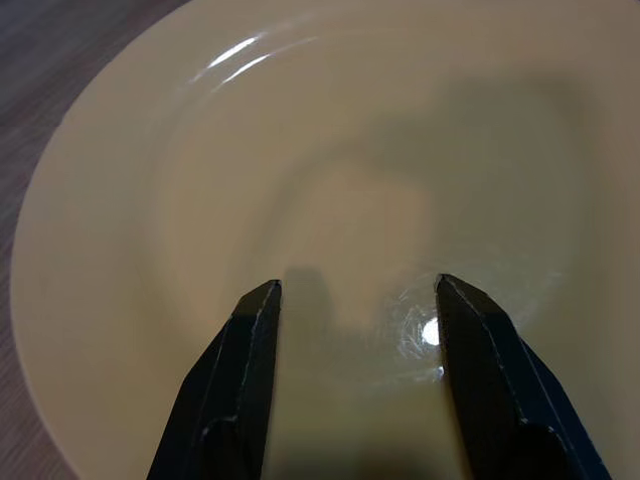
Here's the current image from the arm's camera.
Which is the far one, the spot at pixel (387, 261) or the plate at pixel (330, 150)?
The plate at pixel (330, 150)
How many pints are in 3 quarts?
There are 6 pints in 3 quarts.
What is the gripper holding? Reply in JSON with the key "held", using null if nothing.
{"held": null}
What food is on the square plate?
The plate is round, and it's empty.
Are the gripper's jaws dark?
Yes, they're black.
